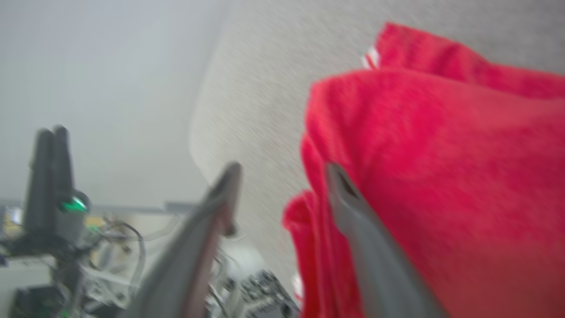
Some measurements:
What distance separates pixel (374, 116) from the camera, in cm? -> 12 cm
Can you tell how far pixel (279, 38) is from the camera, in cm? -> 25 cm
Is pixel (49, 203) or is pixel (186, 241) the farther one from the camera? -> Pixel (49, 203)
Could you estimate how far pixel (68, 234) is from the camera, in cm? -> 21 cm
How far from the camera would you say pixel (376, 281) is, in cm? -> 6 cm
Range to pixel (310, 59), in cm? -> 21 cm
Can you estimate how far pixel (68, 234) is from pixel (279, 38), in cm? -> 30 cm
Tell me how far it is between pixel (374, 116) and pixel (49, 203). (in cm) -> 27 cm
